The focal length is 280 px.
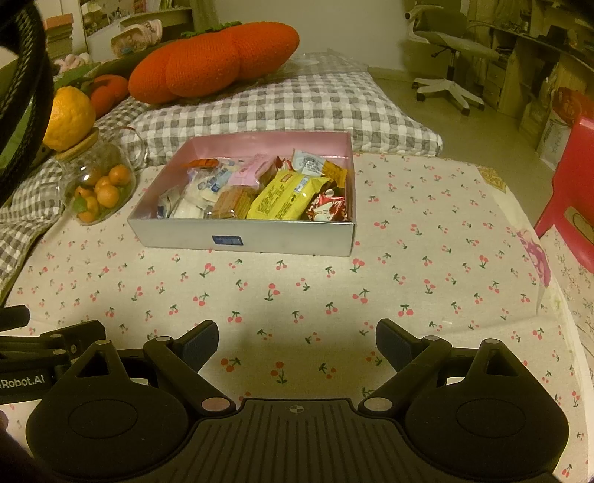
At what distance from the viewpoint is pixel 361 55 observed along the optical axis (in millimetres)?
1676

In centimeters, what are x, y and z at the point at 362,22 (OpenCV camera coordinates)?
(47.7, -171.9, 144.6)

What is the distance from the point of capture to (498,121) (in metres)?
1.367

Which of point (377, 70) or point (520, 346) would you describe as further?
point (377, 70)

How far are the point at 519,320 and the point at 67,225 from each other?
653mm

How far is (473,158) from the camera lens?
3.444 feet

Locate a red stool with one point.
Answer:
(571, 192)

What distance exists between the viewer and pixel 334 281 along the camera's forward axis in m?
0.258

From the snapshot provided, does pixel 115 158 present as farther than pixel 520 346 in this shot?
Yes

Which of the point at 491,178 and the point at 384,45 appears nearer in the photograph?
the point at 491,178

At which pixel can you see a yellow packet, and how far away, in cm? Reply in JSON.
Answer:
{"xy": [286, 196], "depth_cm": 27.6}

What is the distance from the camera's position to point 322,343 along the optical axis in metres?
0.219

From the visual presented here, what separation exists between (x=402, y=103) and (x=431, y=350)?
5.766ft

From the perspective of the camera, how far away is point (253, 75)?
423mm

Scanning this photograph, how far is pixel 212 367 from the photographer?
0.683 ft

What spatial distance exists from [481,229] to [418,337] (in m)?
0.180

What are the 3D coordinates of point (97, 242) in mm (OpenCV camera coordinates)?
(-287, -20, 321)

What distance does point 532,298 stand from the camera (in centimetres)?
22.4

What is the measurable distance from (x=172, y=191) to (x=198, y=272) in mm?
112
